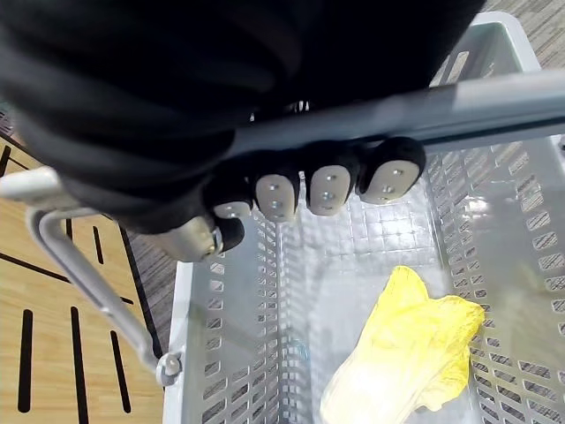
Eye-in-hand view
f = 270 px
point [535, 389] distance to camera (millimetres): 181
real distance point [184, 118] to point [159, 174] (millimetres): 13
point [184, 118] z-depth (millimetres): 50
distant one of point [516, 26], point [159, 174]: point [516, 26]
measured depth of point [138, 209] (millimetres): 63
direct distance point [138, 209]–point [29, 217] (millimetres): 82
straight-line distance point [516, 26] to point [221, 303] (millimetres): 290
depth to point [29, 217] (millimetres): 108
